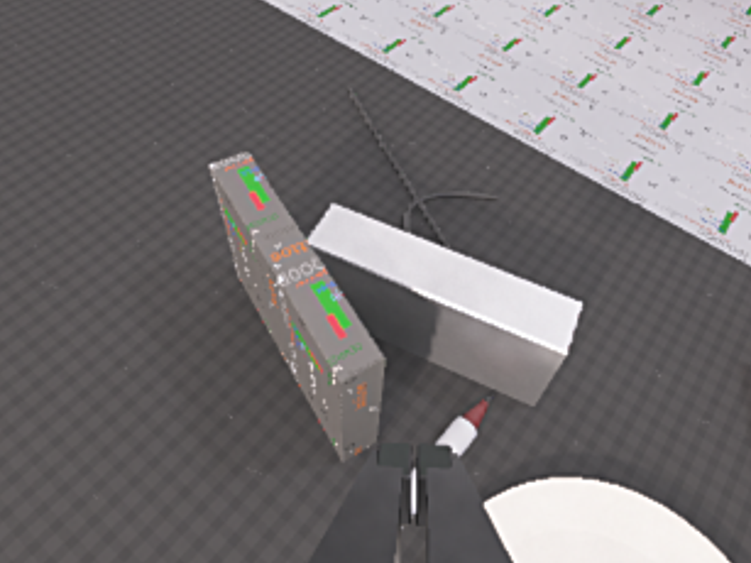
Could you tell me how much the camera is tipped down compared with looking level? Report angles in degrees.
57
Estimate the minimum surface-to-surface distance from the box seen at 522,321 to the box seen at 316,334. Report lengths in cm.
0.7
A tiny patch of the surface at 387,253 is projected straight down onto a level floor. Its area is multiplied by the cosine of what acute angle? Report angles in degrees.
0
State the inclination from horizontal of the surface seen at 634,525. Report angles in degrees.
29
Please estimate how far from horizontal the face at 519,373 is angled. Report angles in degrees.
90
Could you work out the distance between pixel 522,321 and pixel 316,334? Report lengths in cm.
10.0
